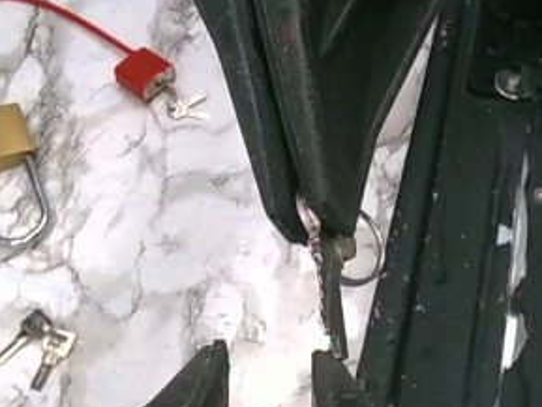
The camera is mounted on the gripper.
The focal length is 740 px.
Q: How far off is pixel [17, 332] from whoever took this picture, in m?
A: 0.463
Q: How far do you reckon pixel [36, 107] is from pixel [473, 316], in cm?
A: 34.9
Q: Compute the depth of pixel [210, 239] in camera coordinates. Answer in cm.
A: 49.9
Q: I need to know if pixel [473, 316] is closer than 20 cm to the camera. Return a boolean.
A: false
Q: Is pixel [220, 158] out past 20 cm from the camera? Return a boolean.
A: true
